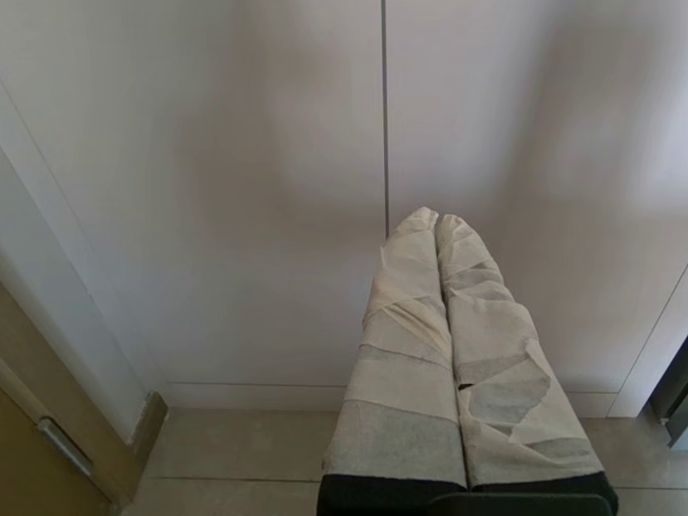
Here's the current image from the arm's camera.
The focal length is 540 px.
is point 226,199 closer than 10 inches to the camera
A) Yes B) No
B
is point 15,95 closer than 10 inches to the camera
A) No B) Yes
A
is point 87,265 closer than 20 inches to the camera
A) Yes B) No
B
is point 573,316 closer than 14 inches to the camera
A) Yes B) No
B
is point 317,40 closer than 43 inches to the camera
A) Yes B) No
A
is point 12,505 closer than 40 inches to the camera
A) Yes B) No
A
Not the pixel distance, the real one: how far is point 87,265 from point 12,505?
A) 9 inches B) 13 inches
B
